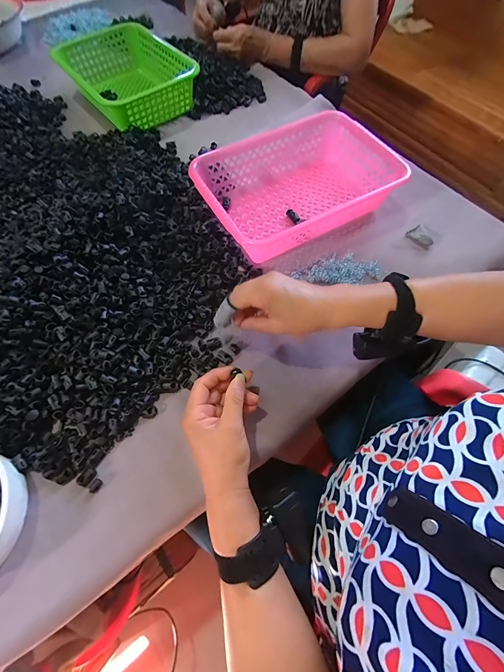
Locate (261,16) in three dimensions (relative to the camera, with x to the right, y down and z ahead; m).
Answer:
(0.027, -0.962, 0.892)

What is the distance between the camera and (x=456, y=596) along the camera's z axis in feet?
0.569

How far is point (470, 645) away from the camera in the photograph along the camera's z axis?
157mm

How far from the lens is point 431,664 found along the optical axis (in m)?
0.160

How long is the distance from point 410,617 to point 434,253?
0.482 metres

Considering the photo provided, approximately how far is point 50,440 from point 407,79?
65.54 inches

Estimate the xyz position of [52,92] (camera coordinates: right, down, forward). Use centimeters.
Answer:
(-48.0, -58.7, 71.4)

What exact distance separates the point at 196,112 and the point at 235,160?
0.280 m

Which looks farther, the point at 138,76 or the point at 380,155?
the point at 138,76

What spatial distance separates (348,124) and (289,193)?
0.513 ft

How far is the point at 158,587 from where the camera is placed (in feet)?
1.560

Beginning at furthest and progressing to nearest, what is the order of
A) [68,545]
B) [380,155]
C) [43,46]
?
[43,46]
[380,155]
[68,545]

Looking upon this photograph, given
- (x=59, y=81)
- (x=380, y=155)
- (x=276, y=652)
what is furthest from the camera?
(x=59, y=81)

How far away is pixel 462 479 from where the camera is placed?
0.705 ft

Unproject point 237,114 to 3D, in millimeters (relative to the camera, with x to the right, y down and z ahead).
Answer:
(-33, -514, 688)

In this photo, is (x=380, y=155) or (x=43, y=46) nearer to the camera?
(x=380, y=155)

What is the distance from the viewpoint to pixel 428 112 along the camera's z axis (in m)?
1.117

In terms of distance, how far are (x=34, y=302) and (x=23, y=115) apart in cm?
52.3

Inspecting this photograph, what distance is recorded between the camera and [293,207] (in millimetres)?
535

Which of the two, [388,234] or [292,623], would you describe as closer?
[292,623]

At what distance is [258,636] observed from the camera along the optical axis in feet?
0.819

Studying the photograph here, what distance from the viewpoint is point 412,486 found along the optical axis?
9.38 inches

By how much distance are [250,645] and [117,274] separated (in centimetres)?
44.0
